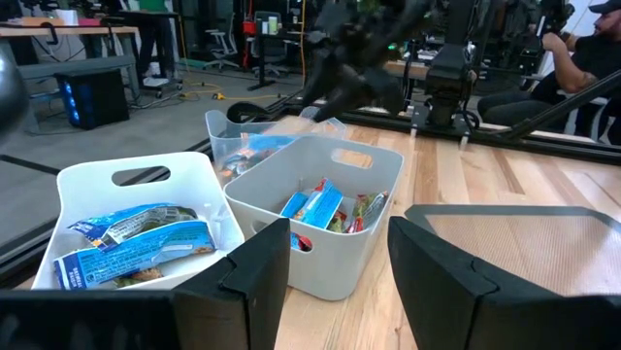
Query: how much left or right till im lined up with the white bin at pixel x=83, y=185
Result: Approximately 0.242 m to the left.
Query: Give the along-axis distance from the fingertip plane to the white bin at pixel x=83, y=185.
Result: Close to 0.195 m.
